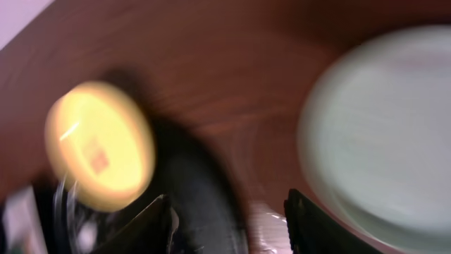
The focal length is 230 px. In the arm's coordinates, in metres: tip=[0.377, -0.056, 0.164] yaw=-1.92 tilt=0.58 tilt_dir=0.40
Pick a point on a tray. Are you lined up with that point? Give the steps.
Tray: at (204, 190)
Spot straight below the gripper: (287, 156)
Gap right in the picture ~ -0.105 m
Gap up in the picture ~ -0.051 m
Picture right, in the arm's axes = (cos(yaw), sin(yaw)) = (cos(-1.92), sin(-1.92)) = (-0.342, -0.940)
Picture up, in the arm's axes = (-sin(yaw), cos(yaw)) = (0.940, -0.342)
Move = gap right * picture right + gap up * picture up = -0.105 * (-0.342, -0.940) + (-0.051) * (0.940, -0.342) = (-0.012, 0.116) m
Goal = tip + move = (0.377, -0.056) + (-0.012, 0.116) = (0.365, 0.060) m
Distance to move = sqrt((-0.012)**2 + 0.116**2) = 0.117 m
Lined up (within 0.02 m)? 0.117 >= 0.02, so no
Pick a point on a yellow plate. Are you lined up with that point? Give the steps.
Yellow plate: at (99, 144)
Spot straight below the gripper: (287, 156)
Gap right in the picture ~ -0.280 m
Gap up in the picture ~ 0.003 m
Picture right, in the arm's axes = (cos(yaw), sin(yaw)) = (cos(-1.92), sin(-1.92)) = (-0.342, -0.940)
Picture up, in the arm's axes = (-sin(yaw), cos(yaw)) = (0.940, -0.342)
Move = gap right * picture right + gap up * picture up = -0.280 * (-0.342, -0.940) + 0.003 * (0.940, -0.342) = (0.099, 0.262) m
Goal = tip + move = (0.377, -0.056) + (0.099, 0.262) = (0.476, 0.206) m
Distance to move = sqrt(0.099**2 + 0.262**2) = 0.280 m
Lined up (within 0.02 m)? 0.280 >= 0.02, so no
